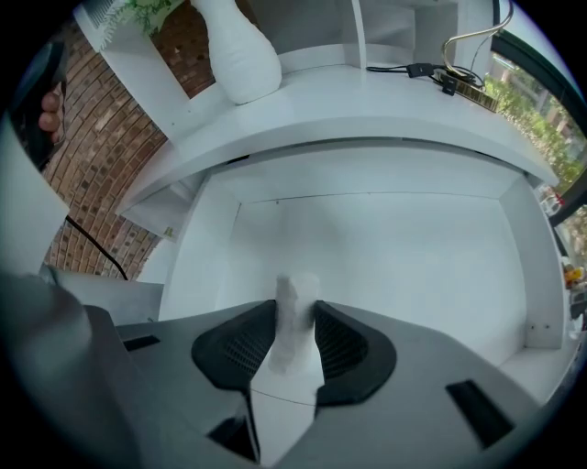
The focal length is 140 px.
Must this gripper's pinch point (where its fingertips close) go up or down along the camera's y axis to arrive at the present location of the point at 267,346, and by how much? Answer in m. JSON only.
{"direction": "down", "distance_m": 0.040}

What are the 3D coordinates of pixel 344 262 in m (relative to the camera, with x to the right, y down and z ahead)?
(0.059, 0.035, 0.161)

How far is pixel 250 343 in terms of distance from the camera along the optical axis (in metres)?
0.071

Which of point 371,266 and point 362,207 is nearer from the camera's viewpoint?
point 371,266

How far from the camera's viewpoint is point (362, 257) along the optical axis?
0.513 ft

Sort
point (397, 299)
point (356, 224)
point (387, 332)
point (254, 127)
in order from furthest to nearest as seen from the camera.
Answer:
point (356, 224) → point (397, 299) → point (254, 127) → point (387, 332)

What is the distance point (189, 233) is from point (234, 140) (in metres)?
0.122

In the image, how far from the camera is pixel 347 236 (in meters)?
0.170

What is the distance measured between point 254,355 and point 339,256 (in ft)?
0.440

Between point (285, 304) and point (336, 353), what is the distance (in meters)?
0.052

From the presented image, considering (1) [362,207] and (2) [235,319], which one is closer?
(2) [235,319]

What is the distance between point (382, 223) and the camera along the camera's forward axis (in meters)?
0.163

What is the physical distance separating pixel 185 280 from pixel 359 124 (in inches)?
9.28

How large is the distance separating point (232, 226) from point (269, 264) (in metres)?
0.096

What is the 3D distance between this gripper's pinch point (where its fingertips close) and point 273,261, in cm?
8.4

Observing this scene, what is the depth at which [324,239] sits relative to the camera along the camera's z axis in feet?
0.584

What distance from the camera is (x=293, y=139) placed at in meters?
0.092

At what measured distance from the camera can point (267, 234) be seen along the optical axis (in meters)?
0.204

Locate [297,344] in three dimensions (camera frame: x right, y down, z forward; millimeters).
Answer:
(2, 97, 101)

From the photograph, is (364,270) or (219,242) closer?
(364,270)

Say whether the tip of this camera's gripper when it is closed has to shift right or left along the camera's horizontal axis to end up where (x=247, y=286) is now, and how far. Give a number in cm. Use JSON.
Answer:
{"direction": "left", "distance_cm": 6.1}

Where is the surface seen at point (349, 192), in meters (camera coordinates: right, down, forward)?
(0.078, -0.058, 0.186)

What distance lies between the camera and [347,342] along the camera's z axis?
62 millimetres

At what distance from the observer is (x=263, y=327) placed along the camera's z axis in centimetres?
9.0

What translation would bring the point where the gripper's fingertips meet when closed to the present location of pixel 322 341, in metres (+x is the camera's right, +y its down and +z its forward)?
(0.028, 0.033, -0.014)

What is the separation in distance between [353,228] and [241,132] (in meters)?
0.164

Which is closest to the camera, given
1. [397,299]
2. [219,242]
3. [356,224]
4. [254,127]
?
[254,127]
